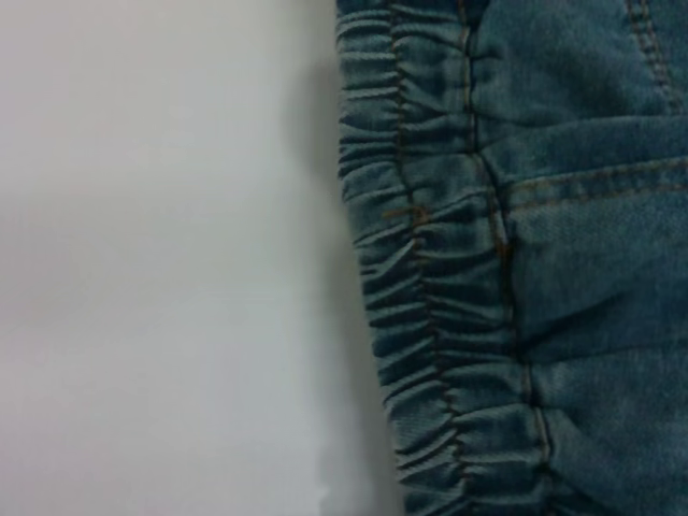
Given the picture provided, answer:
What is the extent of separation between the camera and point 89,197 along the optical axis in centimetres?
20.2

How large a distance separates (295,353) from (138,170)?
2.94 inches

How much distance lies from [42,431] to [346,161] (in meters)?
0.116

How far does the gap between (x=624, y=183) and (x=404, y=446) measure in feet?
0.294

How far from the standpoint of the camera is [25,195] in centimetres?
20.3

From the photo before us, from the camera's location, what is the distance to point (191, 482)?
0.183 m

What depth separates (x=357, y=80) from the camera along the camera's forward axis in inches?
7.76

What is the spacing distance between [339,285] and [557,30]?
0.101m

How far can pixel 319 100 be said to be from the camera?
0.204 metres

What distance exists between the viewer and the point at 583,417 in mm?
173

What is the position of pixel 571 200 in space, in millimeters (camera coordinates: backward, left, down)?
(-170, -61, -16)

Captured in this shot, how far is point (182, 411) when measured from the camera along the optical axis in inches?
7.36

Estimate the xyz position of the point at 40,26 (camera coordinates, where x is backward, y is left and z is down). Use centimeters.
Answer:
(-21.5, 9.6, -7.7)

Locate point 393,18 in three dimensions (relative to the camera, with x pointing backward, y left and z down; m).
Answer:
(-0.200, -0.018, -0.074)

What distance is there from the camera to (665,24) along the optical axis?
0.662 ft

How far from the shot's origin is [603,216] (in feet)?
0.555

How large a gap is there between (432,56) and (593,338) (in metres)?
0.094

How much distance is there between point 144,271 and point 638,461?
144 millimetres
